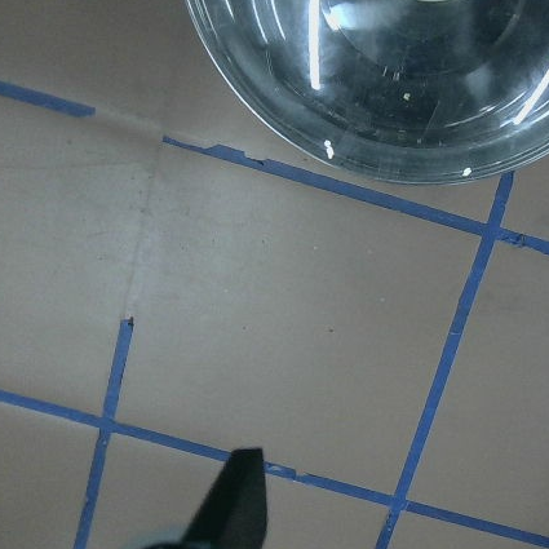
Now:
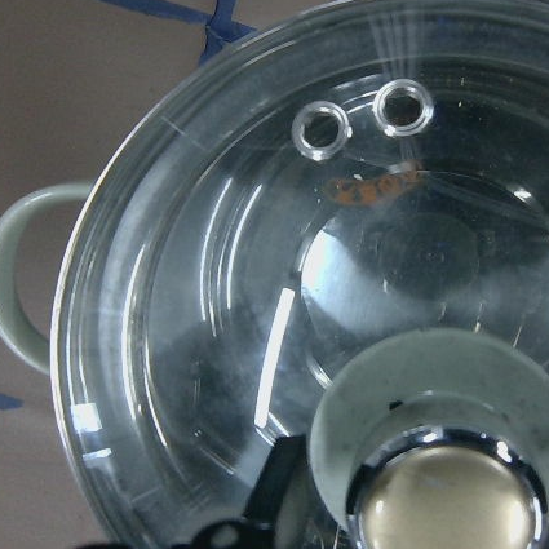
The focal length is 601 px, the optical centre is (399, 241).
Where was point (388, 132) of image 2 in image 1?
out of view
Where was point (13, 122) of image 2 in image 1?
out of view
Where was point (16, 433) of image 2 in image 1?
[89, 137]
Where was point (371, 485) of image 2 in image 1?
out of view
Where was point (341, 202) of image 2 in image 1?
out of view
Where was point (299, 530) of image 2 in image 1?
on the gripper
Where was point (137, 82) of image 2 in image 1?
out of view
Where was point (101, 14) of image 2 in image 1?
out of view
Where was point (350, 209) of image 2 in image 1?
out of view
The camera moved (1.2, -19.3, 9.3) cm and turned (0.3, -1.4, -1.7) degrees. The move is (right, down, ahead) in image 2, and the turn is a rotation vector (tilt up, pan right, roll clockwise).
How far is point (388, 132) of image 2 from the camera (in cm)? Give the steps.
In image 1: out of view, so can't triangulate
Depth: about 19.0 cm
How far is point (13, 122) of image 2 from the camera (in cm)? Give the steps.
In image 1: out of view, so can't triangulate
Depth: about 31.2 cm
